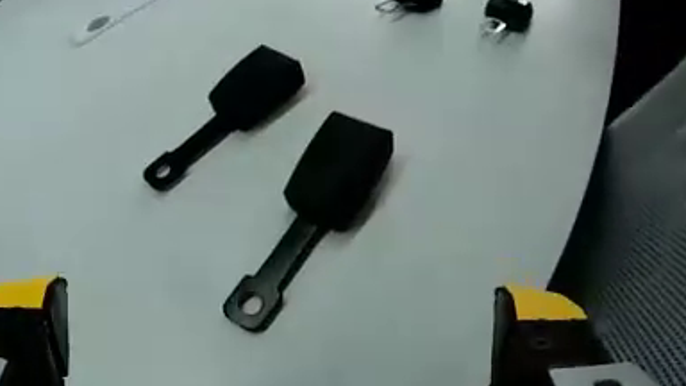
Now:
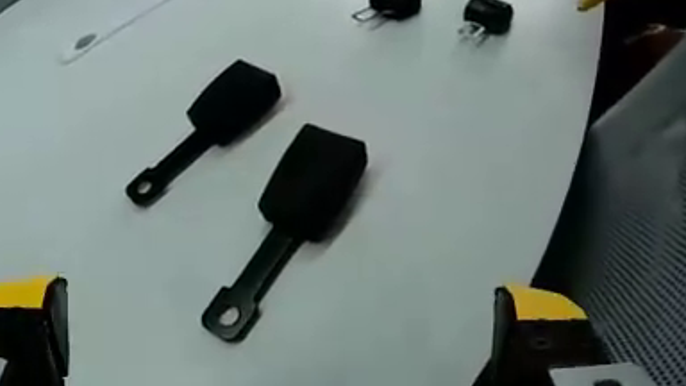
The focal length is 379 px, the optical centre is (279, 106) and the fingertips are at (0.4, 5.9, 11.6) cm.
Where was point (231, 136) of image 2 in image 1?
[253, 121]
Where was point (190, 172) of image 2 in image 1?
[210, 156]
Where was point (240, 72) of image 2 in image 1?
[263, 57]
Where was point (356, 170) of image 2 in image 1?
[382, 160]
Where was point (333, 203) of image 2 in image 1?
[359, 192]
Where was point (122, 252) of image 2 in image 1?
[137, 239]
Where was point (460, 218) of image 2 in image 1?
[482, 211]
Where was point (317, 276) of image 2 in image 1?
[342, 266]
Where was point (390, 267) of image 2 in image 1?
[415, 258]
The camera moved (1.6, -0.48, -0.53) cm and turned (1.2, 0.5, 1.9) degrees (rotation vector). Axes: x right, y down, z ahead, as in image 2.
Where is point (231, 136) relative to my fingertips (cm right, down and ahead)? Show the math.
Same point in image 1: (253, 121)
Lens distortion: small
Without the rotation = (253, 121) rotated by (-1.2, -0.5, -1.9) degrees = (250, 130)
Disparity in x = 250 - 231 = 19 px
Pixels from centre = 250 - 279 = -29 px
Depth = (focal length * move right - pixels from centre * move ahead) / disparity = (379 * 1.6 - (-29) * (-0.53)) / 19 = (606.4 - 15.37) / 19 = 591.03 / 19 = 31.1 cm
Right of the camera = (x - centre x) * depth / focal length = (231 - 279) * 31.1 / 379 = -3.9 cm
Down from the camera = (y - centre y) * depth / focal length = (136 - 106) * 31.1 / 379 = 2.5 cm
Offset = (right, down, depth) - fingertips = (-3.9, 2.5, 31.1) - (0.4, 5.9, 11.6) = (-4.3, -3.4, 19.5) cm
If I closed now, would that point be between the fingertips? no
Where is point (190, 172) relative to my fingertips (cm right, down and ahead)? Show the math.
Same point in image 1: (210, 156)
Lens distortion: too large to triangulate
Depth by eye: about 30.0 cm
Right of the camera: about -7.2 cm
Down from the camera: about 5.3 cm
Offset = (right, down, depth) - fingertips = (-7.2, 5.3, 30.0) - (0.4, 5.9, 11.6) = (-7.6, -0.6, 18.4) cm
If I closed now, would that point be between the fingertips? no
